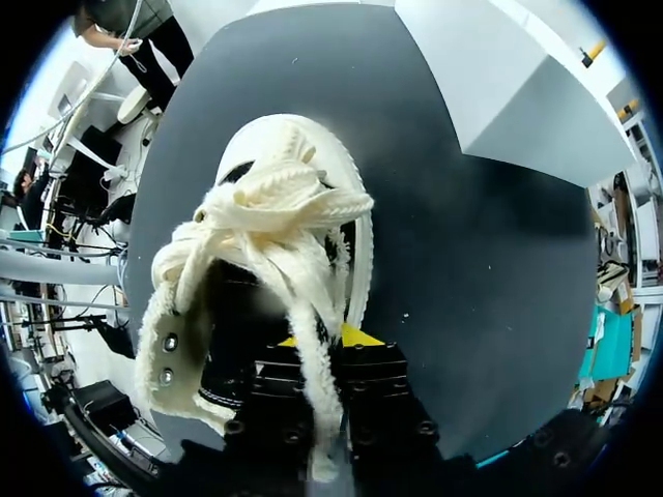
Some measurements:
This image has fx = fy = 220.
Euclidean the spot at pixel (314, 183)–the table at (466, 229): 14.3 centimeters
the shoe at (301, 207) distance to camera: 8.6 centimeters
viewer distance to the spot at pixel (392, 283): 16.2 centimeters
viewer distance to the table at (466, 229): 16.3 centimeters
